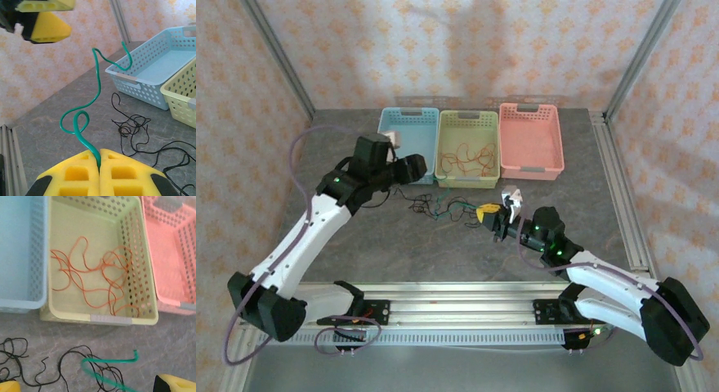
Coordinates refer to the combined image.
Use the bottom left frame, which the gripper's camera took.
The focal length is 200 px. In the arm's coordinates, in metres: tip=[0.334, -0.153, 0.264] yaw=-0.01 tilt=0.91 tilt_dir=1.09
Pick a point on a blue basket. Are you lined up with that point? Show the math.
Blue basket: at (18, 303)
Going straight down, the gripper lands at: (4, 381)
Gap right in the picture ≈ -0.006 m (as if seen from straight overhead; perspective puts the point's pixel right of the landing spot)
Gap up in the picture ≈ 0.095 m
Picture right, in the arm's axes = (cos(yaw), sin(yaw)) = (cos(-0.01), sin(-0.01)) = (1.000, -0.010)
Picture up, in the arm's axes = (-sin(yaw), cos(yaw)) = (0.010, 1.000)
Move = gap right × picture right + gap up × picture up = -0.006 × (1.000, -0.010) + 0.095 × (0.010, 1.000) = (-0.005, 0.095) m
New position = tip + move = (0.334, -0.153) + (-0.005, 0.095) = (0.329, -0.058) m
Length of the move = √((-0.005)² + 0.095²) = 0.095 m
Lined up (within 0.02 m)? 0.095 ≥ 0.02, so no
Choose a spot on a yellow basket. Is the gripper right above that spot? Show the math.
Yellow basket: at (97, 319)
Going straight down, the gripper lands at: (4, 381)
Gap right in the picture ≈ 0.111 m
Gap up in the picture ≈ 0.089 m
Picture right, in the arm's axes = (cos(yaw), sin(yaw)) = (cos(-0.01), sin(-0.01)) = (1.000, -0.010)
Picture up, in the arm's axes = (-sin(yaw), cos(yaw)) = (0.010, 1.000)
Move = gap right × picture right + gap up × picture up = 0.111 × (1.000, -0.010) + 0.089 × (0.010, 1.000) = (0.112, 0.088) m
New position = tip + move = (0.334, -0.153) + (0.112, 0.088) = (0.446, -0.065) m
Length of the move = √(0.112² + 0.088²) = 0.142 m
Lined up (within 0.02 m)? 0.142 ≥ 0.02, so no
